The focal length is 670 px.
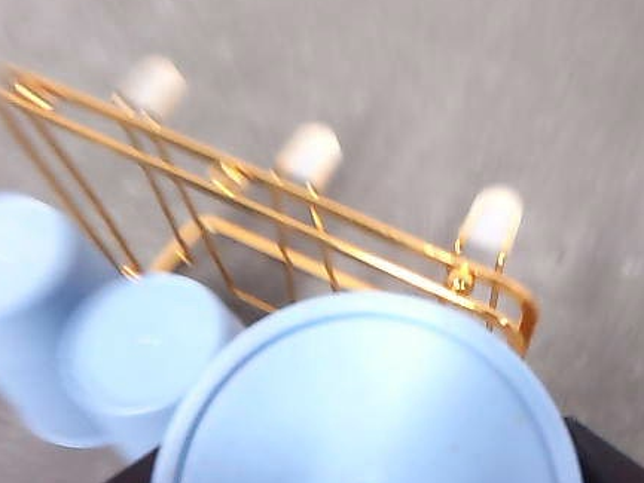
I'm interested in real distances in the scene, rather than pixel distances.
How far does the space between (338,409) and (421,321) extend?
1.7 centimetres

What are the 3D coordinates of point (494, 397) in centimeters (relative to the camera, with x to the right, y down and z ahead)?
(2.3, 2.1, 8.8)

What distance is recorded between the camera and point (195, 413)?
0.092m

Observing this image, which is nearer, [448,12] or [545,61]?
[545,61]

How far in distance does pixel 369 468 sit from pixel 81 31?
551mm

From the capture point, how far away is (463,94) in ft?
1.575

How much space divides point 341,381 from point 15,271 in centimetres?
20.7

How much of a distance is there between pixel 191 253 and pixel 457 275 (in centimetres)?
26.5

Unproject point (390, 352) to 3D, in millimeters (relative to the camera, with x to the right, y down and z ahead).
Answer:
(9, 15, 92)

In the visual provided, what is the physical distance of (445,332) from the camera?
0.092 m

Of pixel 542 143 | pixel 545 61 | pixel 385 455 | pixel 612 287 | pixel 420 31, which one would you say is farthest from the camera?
pixel 420 31

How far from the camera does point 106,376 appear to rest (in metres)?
0.234

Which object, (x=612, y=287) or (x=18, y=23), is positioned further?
(x=18, y=23)

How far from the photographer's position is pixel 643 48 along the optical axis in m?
0.479

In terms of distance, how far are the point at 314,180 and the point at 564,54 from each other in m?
0.300

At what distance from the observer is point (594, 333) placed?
14.54 inches

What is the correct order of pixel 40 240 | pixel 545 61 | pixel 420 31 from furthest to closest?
pixel 420 31 → pixel 545 61 → pixel 40 240

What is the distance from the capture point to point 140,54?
21.31 inches

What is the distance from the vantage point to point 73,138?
0.506 metres

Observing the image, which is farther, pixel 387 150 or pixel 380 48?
pixel 380 48

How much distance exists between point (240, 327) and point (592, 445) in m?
0.175

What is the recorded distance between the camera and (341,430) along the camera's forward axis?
0.089 metres

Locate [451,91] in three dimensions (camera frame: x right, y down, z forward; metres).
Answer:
(0.093, -0.108, 0.483)
